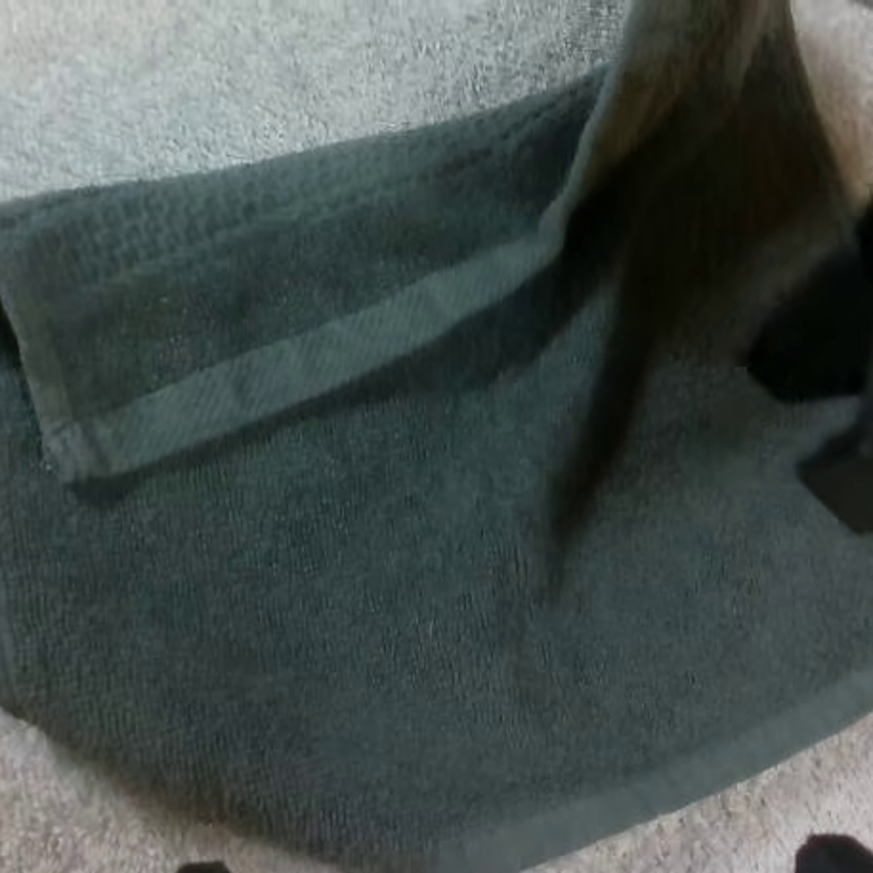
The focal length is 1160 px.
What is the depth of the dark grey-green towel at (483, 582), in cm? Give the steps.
Real size ≈ 17.9 cm
Edges: (344, 145), (569, 849)
Size in the image = √((569 − 344)² + (849 − 145)²) = 739 px
Depth = focal length × real size ÷ size in the image = 1160 × 17.9 ÷ 739 = 28.1 cm
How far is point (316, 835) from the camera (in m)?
0.264
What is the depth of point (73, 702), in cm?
25.3
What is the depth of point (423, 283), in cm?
28.8
